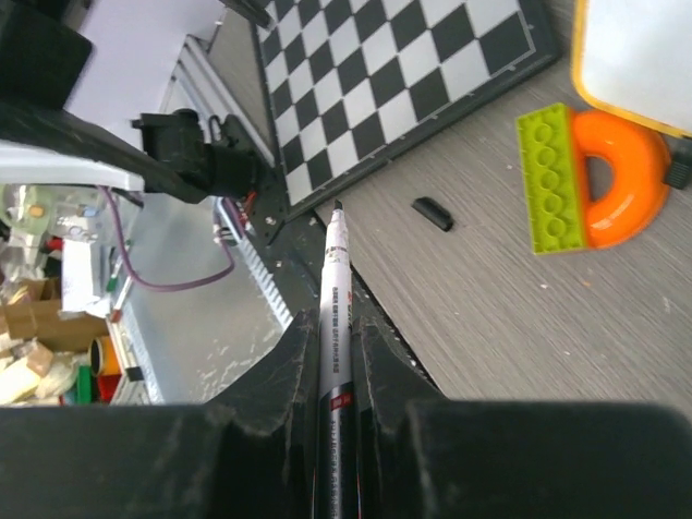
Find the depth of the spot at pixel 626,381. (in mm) 303 mm from the camera.
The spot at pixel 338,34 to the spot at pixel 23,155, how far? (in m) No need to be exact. They're about 0.32 m apart.
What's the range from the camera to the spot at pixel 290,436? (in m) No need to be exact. Estimated at 0.07 m.
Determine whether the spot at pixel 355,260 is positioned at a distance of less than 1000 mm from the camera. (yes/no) yes
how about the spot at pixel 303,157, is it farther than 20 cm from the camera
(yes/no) yes
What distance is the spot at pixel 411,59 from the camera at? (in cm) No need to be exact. Maybe 41 cm.
